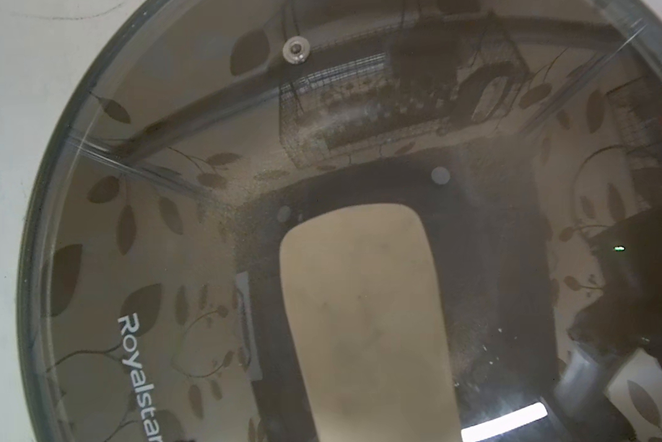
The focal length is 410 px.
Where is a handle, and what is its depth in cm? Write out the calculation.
Location: (366, 340)
Edges: (314, 423), (455, 397)
Apparent span = sqrt((455 - 314)^2 + (423 - 397)^2) = 143 px
Physical span: about 3.9 cm
Depth = focal length * physical span / apparent span = 410 * 3.9 / 143 = 11.2 cm
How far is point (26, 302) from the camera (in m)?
0.178
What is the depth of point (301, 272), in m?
0.110
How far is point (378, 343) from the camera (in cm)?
11.0
